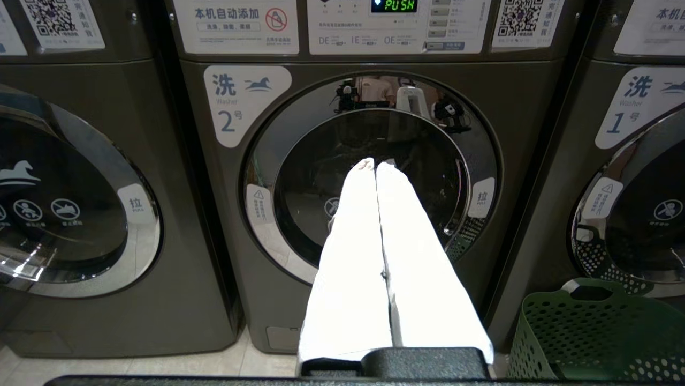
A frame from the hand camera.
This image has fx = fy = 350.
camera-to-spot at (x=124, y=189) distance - 71.3 centimeters
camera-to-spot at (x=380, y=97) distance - 61.7 centimeters
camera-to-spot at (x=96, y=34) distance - 55.2 centimeters
